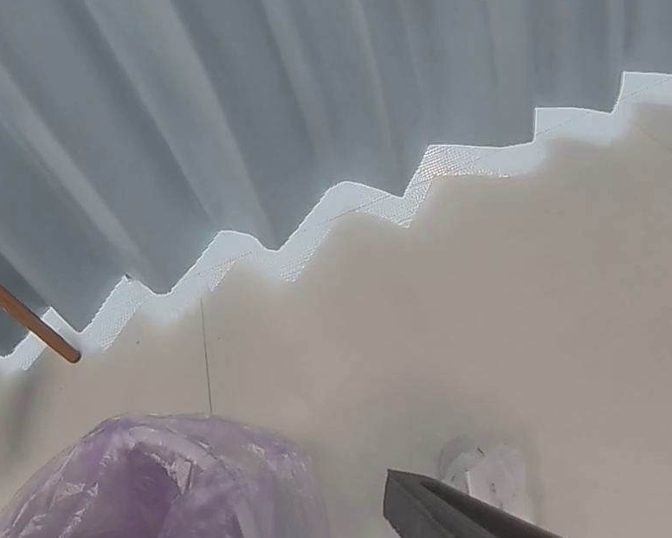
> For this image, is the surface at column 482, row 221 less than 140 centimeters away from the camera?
yes
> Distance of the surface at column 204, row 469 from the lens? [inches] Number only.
10.0
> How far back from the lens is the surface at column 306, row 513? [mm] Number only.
274
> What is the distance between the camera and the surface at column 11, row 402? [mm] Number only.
659
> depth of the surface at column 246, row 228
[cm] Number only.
71.7
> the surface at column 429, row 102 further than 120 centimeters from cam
no
